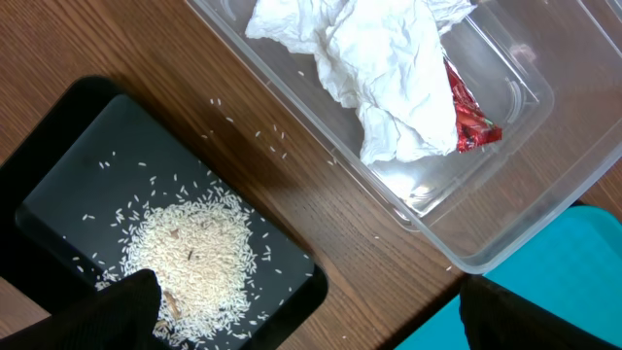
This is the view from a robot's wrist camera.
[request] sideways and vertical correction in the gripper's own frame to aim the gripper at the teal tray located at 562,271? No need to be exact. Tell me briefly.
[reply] Go 26 cm to the right and 16 cm down.
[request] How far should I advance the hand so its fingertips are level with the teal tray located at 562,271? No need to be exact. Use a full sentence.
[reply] The fingertips would draw level with the teal tray located at 562,271 after a forward move of 18 cm.
